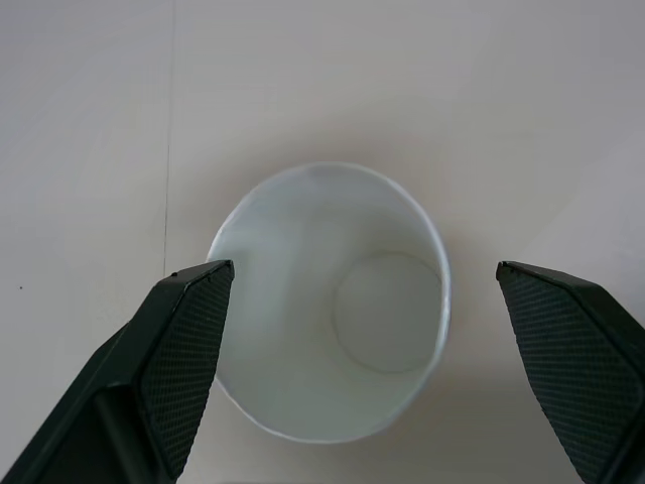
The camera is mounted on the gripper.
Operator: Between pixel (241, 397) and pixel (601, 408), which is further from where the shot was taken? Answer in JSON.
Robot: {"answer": "pixel (241, 397)"}
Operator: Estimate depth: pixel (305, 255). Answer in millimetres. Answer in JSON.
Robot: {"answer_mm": 154}
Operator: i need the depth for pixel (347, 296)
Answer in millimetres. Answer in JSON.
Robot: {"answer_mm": 177}
